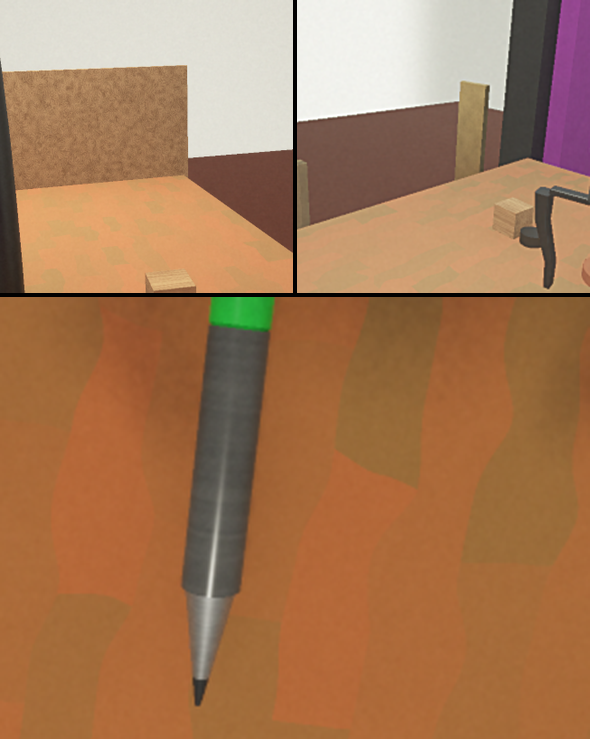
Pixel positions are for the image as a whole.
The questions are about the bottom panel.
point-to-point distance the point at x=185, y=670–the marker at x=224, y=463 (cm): 7
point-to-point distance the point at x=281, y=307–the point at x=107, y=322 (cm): 5
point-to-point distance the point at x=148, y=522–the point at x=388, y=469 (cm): 8
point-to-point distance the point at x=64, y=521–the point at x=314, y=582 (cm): 8
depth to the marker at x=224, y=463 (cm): 22
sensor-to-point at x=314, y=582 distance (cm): 24
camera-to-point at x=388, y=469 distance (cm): 23
